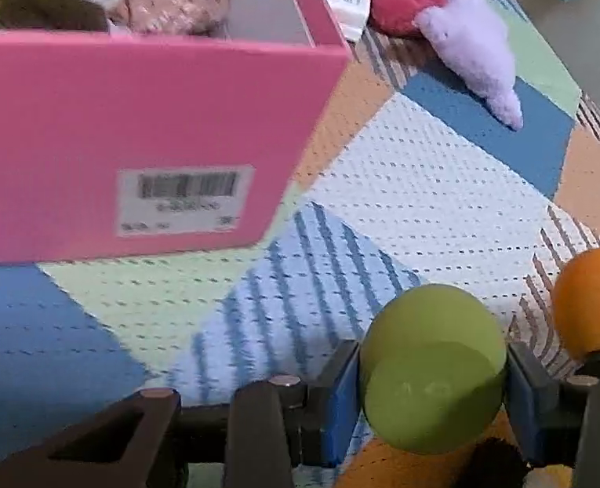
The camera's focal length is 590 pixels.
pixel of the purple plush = (477, 45)
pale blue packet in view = No.
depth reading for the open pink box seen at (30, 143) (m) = 0.17
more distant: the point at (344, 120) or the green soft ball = point at (344, 120)
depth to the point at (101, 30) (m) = 0.23
